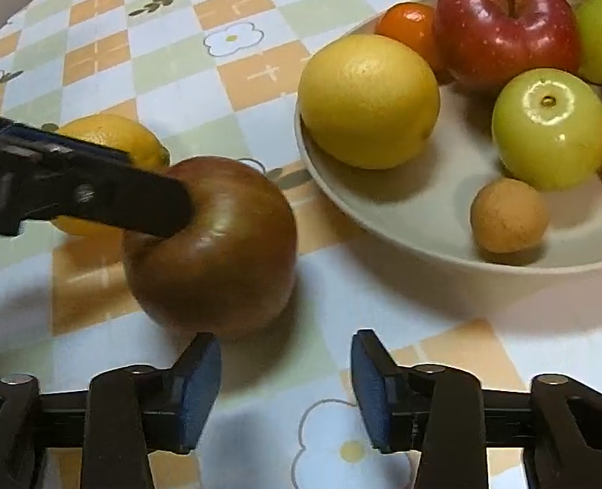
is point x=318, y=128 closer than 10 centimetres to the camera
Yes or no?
No.

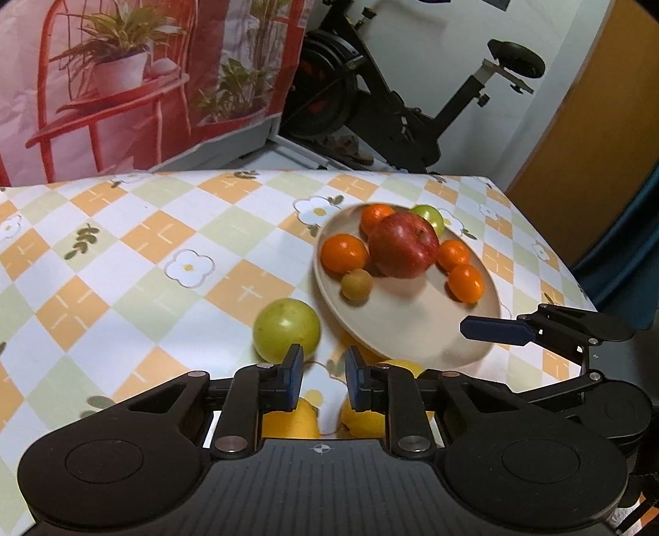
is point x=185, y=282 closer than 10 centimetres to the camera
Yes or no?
No.

